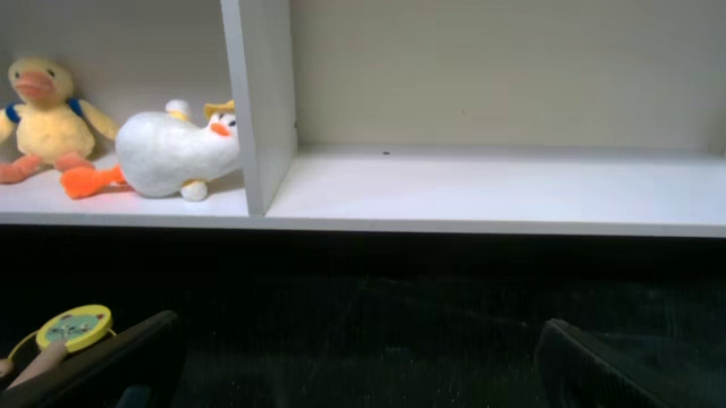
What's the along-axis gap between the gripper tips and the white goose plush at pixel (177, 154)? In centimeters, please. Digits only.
22.6

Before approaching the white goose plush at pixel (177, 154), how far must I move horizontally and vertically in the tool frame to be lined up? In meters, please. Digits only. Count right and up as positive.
[-0.163, -0.037]

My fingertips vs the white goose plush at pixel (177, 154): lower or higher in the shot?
lower

